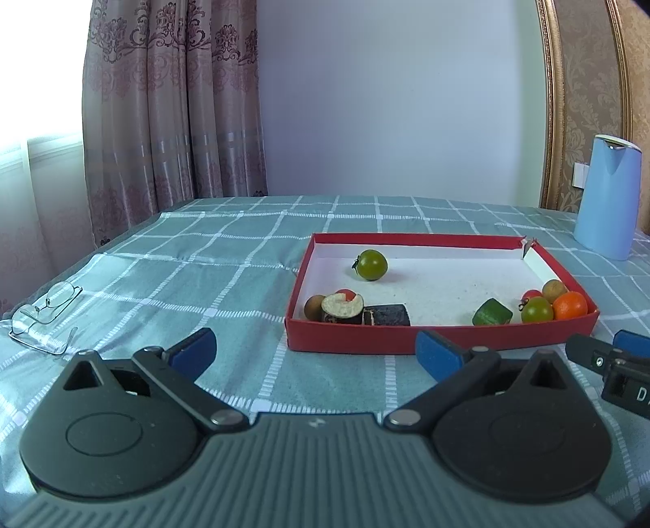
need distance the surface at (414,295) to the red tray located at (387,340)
Close to 10.5 cm.
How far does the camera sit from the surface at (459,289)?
Looks like 31.9 cm.
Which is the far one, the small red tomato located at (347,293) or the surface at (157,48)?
Looks like the surface at (157,48).
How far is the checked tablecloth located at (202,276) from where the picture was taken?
About 36.9 cm from the camera.
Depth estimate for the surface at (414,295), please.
31.5 cm, roughly.
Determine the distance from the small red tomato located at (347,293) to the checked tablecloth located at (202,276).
20.2 cm or so.
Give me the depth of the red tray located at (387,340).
Estimated at 22.6 cm.
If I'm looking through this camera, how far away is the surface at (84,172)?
It's 65.1 cm away.
